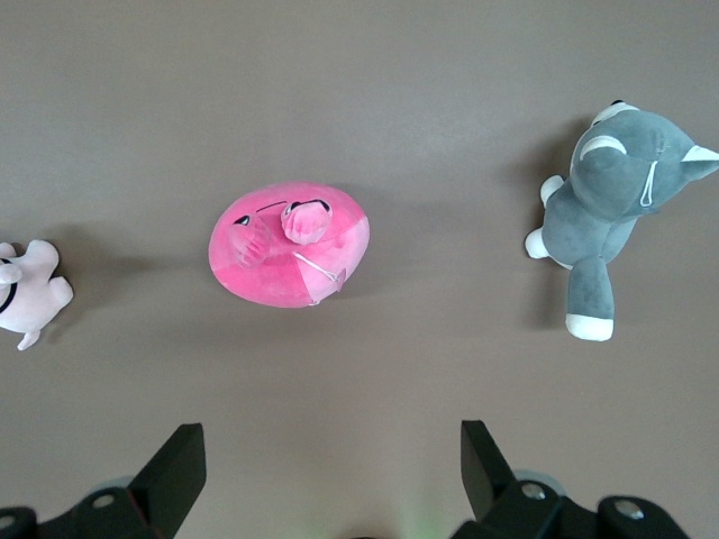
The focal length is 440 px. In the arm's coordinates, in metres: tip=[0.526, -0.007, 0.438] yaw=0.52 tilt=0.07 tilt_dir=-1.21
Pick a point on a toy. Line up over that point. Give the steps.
Toy: at (288, 244)
Where the gripper would land: (353, 267)
Gap right in the image: about -0.064 m
Gap up in the image: about 0.035 m
Image right, in the arm's axes = (cos(yaw), sin(yaw)) = (cos(0.52), sin(0.52)) = (0.868, 0.497)
Image up, in the arm's axes = (-sin(yaw), cos(yaw)) = (-0.497, 0.868)
Move = gap right * image right + gap up * image up = -0.064 * (0.868, 0.497) + 0.035 * (-0.497, 0.868) = (-0.073, -0.001) m
Target = tip + move = (0.526, -0.007) + (-0.073, -0.001) = (0.453, -0.008) m
Distance to move = sqrt((-0.073)^2 + (-0.001)^2) = 0.073 m
Lined up to begin with (within 0.02 m)? 0.073 >= 0.02, so no
